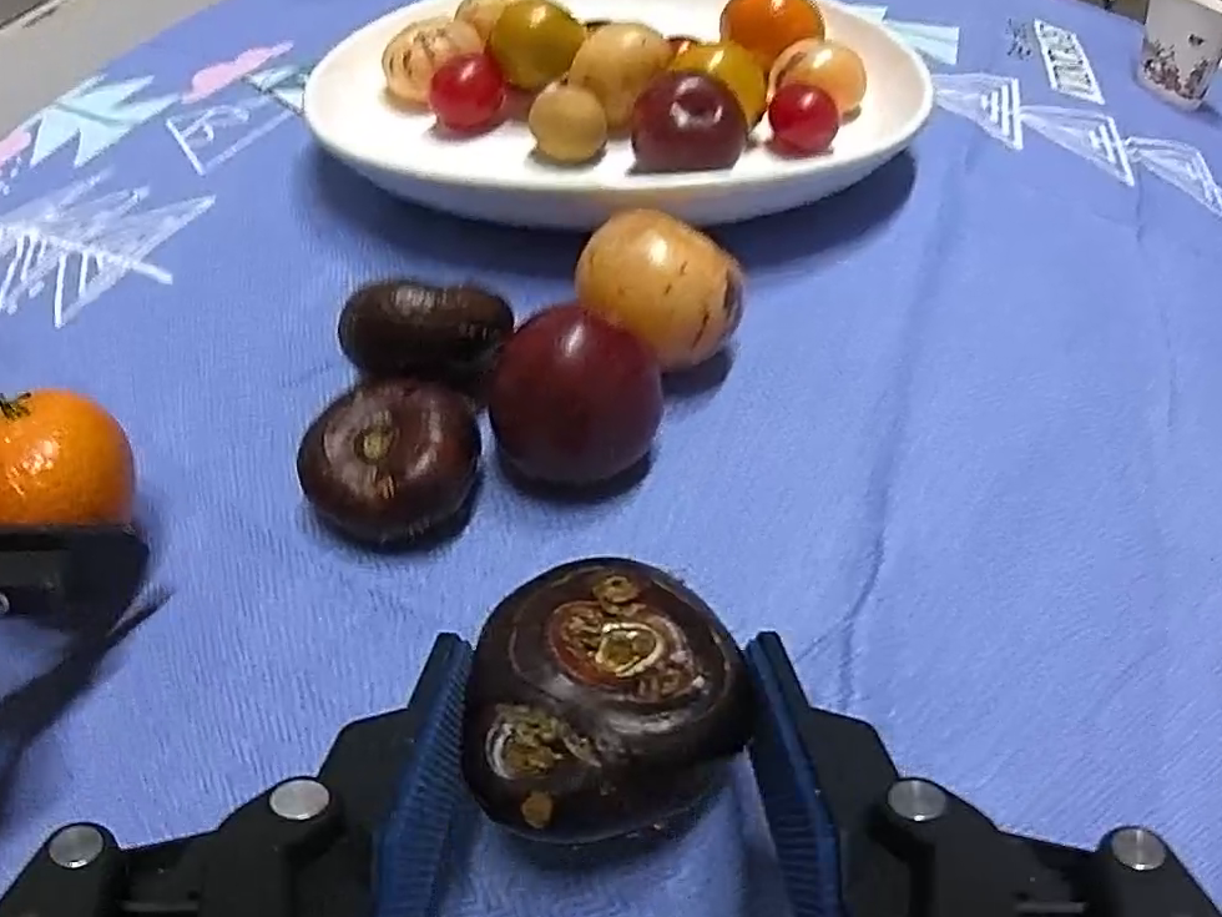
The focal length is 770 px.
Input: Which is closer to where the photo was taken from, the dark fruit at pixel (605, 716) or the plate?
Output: That's the dark fruit.
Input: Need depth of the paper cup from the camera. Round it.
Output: It's about 33 centimetres away.
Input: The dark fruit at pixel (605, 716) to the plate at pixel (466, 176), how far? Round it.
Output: About 16 centimetres.
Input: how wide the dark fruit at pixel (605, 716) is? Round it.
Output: 4 centimetres wide.
